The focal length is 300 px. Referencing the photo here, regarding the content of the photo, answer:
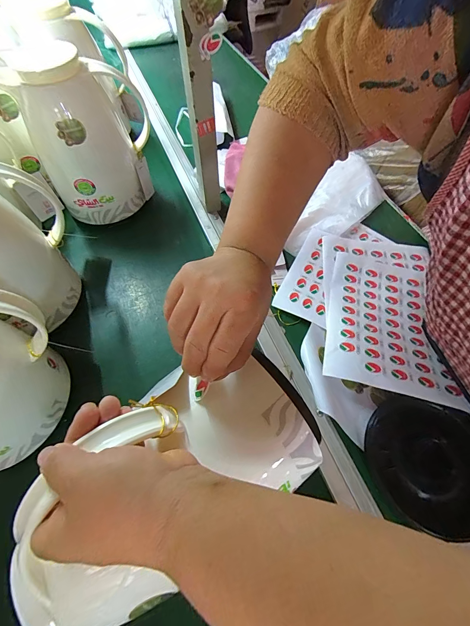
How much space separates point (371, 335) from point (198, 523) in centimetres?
35.5

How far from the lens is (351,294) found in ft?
1.549

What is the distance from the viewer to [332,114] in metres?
0.260

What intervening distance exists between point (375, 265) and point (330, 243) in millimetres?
84

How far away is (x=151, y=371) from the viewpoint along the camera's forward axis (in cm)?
43.0

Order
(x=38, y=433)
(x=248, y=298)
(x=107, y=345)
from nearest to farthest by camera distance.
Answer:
(x=248, y=298) < (x=38, y=433) < (x=107, y=345)

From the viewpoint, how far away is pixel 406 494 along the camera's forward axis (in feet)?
1.149

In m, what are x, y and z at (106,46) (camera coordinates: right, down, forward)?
(-0.436, -0.909, 0.930)

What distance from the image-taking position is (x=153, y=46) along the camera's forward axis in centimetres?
96.1

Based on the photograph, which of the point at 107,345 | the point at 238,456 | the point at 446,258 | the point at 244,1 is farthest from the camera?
the point at 244,1

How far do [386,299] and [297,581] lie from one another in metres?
0.417

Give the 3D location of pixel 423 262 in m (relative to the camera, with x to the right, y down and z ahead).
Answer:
(0.322, -0.089, 0.502)

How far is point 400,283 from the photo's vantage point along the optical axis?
0.486 meters

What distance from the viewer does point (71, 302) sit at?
462 millimetres

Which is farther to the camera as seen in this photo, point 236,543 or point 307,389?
point 307,389

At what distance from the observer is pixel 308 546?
151 mm

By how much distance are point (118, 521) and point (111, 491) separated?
0.014 m

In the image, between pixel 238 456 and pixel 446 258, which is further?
pixel 446 258

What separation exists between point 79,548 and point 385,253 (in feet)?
1.773

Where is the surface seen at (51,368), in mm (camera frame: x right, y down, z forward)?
(-231, 68, 381)

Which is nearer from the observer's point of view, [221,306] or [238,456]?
[221,306]

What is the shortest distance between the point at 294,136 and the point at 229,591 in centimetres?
31.3

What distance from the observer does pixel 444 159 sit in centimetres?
24.3
